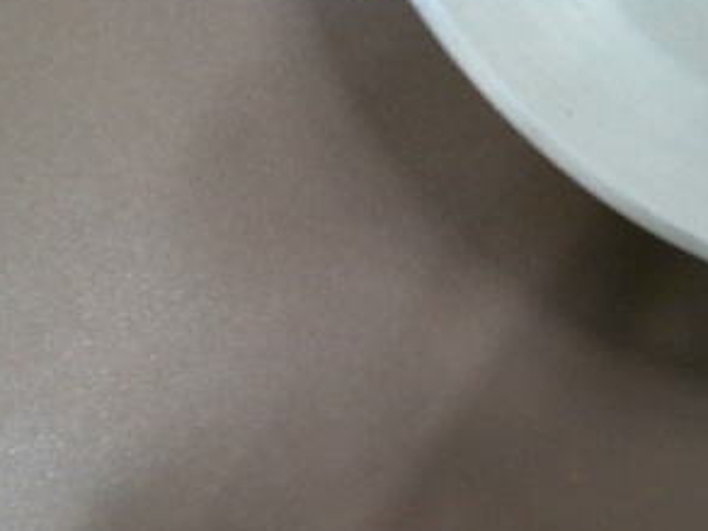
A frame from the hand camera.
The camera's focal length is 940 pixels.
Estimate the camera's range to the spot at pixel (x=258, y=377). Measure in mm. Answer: Along the camera's viewing axis, the spot at pixel (x=258, y=377) is 160 mm out.
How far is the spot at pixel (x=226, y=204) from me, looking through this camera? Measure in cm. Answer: In this image, the depth of the spot at pixel (x=226, y=204) is roughly 16.0 cm.
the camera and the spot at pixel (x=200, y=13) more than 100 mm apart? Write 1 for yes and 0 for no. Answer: 1
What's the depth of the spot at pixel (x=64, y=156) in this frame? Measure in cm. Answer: In this image, the depth of the spot at pixel (x=64, y=156) is roughly 16.1 cm.
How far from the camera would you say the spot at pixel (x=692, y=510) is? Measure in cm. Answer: The spot at pixel (x=692, y=510) appears at a camera distance of 15.7 cm.
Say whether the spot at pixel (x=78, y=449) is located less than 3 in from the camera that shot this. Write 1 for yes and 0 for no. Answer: 0
